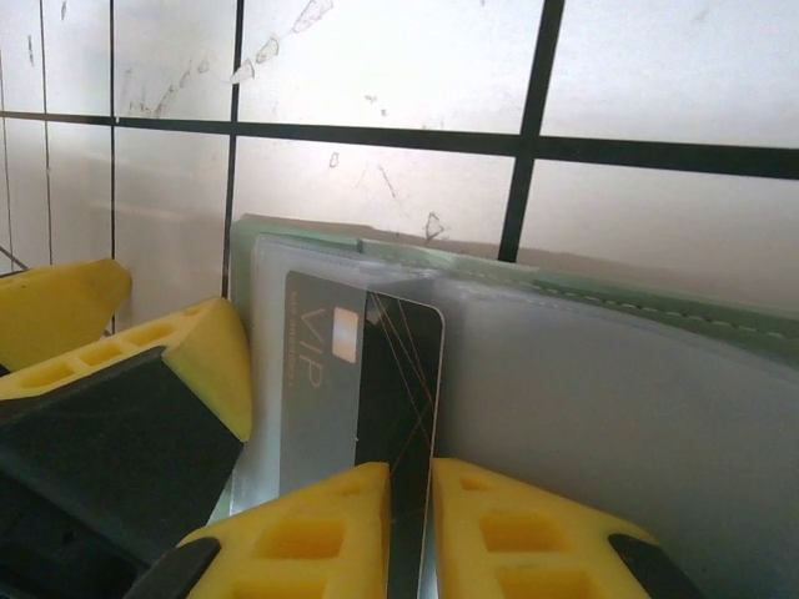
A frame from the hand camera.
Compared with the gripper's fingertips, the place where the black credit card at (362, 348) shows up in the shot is higher.
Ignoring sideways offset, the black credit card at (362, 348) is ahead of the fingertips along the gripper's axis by 3 centimeters.
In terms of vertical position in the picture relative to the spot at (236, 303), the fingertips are further down.
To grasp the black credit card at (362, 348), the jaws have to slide left.
